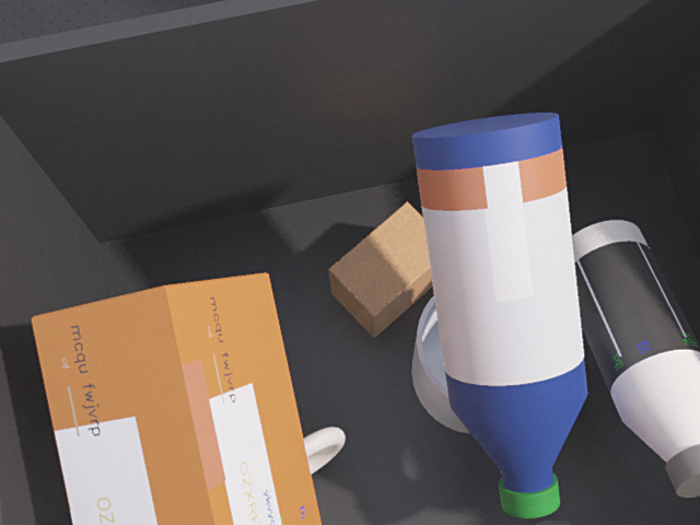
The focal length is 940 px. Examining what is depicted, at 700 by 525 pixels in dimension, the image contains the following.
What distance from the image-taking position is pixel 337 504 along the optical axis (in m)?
0.560

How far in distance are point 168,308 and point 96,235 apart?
280 mm

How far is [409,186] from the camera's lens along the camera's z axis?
62.9cm

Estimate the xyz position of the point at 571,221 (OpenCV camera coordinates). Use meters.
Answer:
(0.146, -0.027, 0.618)

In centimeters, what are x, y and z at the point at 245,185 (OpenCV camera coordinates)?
(-6.5, -4.8, 58.7)

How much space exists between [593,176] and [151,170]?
0.292m

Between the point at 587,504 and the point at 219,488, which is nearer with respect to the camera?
the point at 219,488

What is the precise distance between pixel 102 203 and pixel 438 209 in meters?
0.235

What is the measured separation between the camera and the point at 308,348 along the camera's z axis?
593 mm

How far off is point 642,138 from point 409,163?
6.47 inches

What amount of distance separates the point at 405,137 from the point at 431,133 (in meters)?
0.132

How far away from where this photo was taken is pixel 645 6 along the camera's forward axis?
489 millimetres

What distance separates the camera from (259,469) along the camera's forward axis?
1.273 ft

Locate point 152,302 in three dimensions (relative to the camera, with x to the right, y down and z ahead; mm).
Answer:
(-74, 15, 352)

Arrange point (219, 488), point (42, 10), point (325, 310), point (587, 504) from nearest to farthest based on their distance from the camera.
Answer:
point (219, 488)
point (587, 504)
point (325, 310)
point (42, 10)

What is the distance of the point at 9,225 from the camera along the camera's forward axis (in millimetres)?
434

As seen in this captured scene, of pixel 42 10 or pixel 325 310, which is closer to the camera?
pixel 325 310

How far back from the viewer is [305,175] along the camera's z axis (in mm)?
592

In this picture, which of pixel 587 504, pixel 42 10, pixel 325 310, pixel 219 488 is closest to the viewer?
pixel 219 488

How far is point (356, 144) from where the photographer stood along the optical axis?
567 mm

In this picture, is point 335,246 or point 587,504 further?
point 335,246

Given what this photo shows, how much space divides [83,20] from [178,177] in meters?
0.202

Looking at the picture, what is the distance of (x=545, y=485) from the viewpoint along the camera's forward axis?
47.2 centimetres
